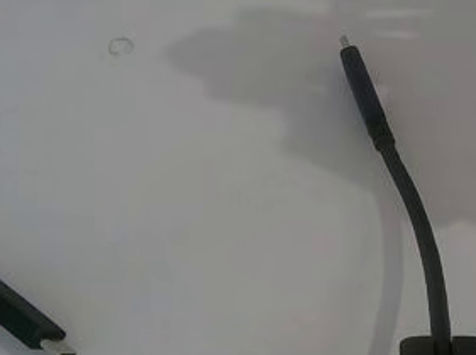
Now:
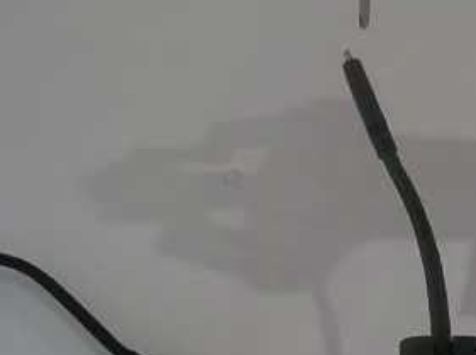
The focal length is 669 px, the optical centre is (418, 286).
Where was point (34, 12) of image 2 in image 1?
out of view
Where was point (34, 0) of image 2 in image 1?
out of view
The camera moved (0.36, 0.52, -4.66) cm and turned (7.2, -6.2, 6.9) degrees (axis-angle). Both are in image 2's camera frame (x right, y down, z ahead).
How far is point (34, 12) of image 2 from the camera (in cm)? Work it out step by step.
Match in image 1: out of view, so can't triangulate
Estimated depth ≈ 36.8 cm
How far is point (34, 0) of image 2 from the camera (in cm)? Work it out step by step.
Match in image 1: out of view, so can't triangulate
Estimated depth ≈ 37.4 cm
